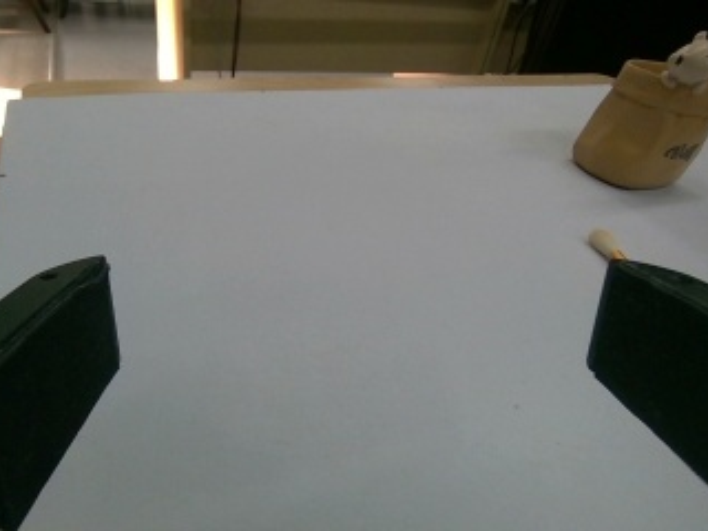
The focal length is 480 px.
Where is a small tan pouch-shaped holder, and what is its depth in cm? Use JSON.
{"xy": [640, 140], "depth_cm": 33.7}
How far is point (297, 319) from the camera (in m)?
0.211
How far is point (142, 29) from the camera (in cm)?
311.2
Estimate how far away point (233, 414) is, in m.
0.172
